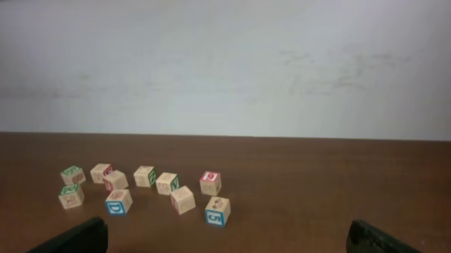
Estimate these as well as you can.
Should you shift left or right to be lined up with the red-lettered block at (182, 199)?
left

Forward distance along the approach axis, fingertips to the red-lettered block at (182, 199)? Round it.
about 26 cm

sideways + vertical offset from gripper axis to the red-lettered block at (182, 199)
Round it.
7 cm to the left / 19 cm down

